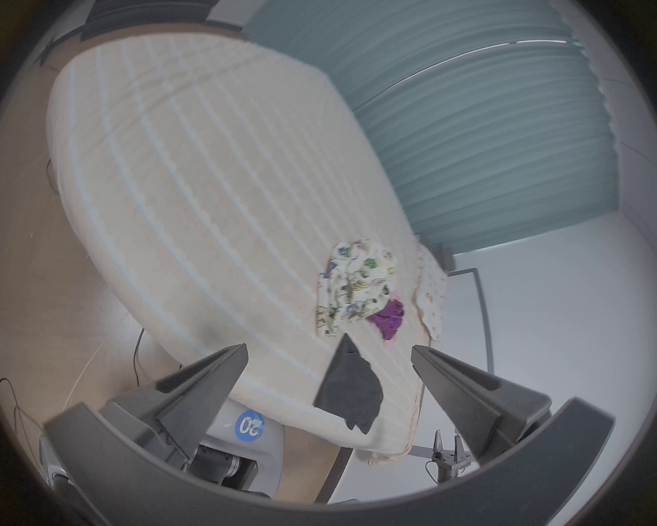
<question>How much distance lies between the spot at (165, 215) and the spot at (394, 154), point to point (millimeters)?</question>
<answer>1641 mm</answer>
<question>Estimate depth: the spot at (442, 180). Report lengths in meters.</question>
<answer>1.294 m</answer>
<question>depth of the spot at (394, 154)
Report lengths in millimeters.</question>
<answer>1337 mm</answer>
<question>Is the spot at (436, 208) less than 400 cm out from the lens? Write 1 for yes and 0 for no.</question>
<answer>1</answer>
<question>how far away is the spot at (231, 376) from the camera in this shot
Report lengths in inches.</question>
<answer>2.9 in</answer>
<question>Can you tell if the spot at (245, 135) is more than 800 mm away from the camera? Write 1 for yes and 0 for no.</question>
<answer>0</answer>
